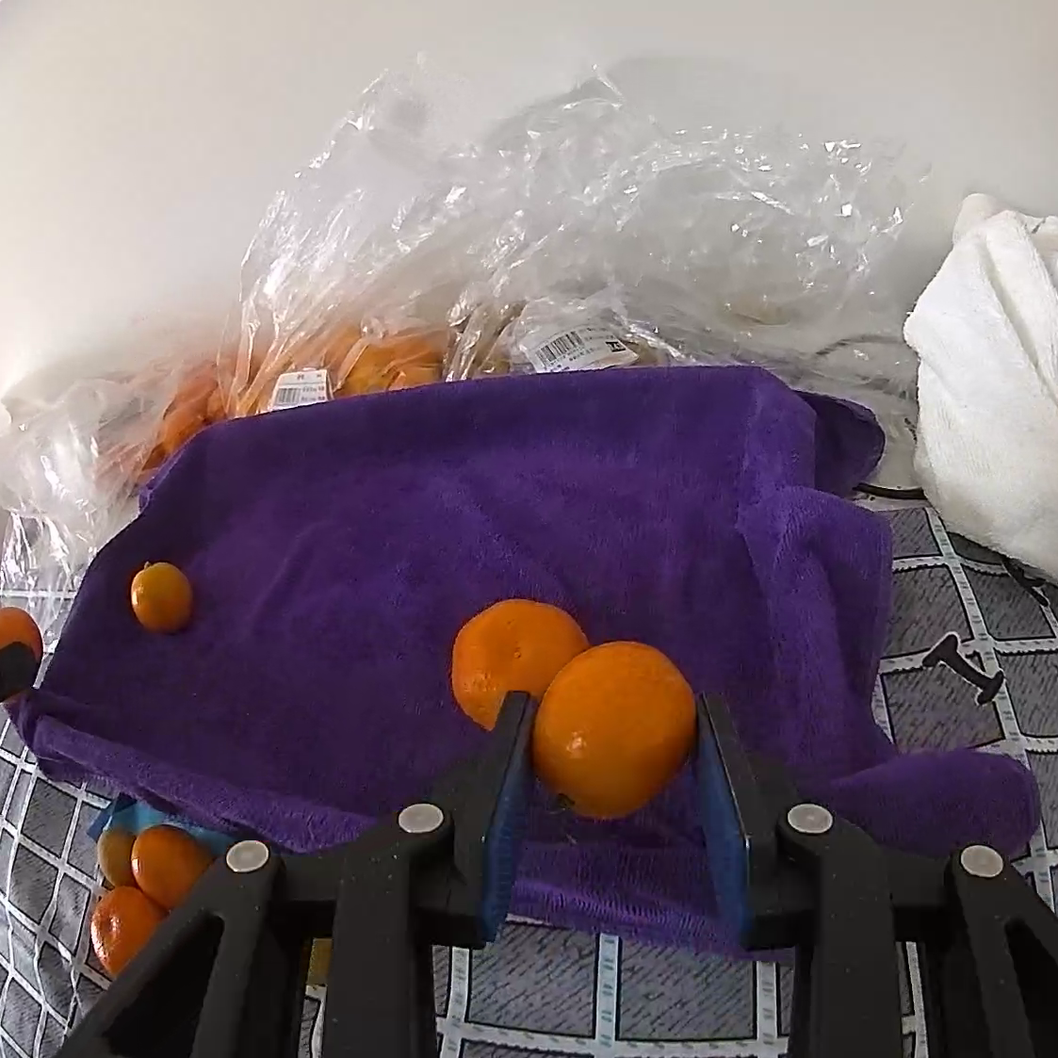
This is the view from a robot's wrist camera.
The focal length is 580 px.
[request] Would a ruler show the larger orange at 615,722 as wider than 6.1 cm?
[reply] no
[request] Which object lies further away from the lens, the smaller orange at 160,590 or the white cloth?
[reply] The smaller orange lies farther out.
